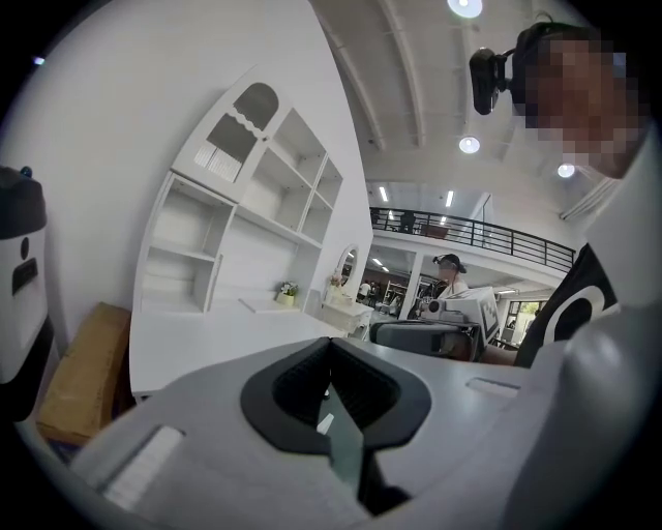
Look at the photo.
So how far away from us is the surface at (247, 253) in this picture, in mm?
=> 946 mm
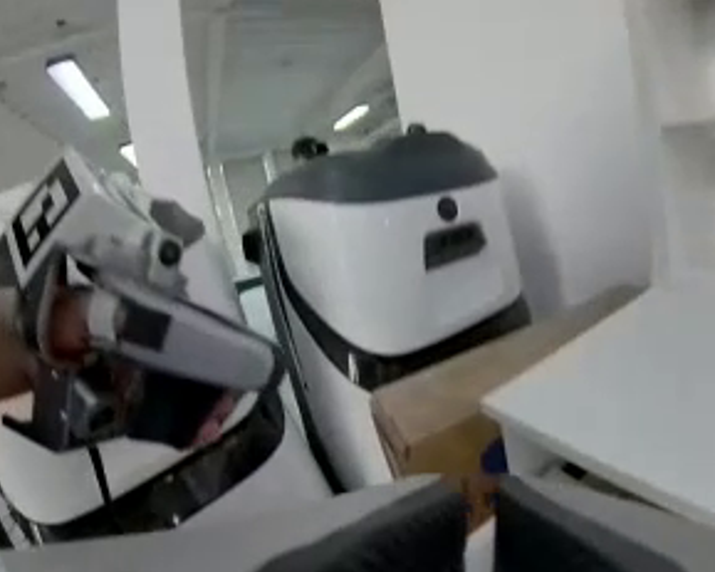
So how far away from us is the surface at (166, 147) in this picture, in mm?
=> 1241 mm
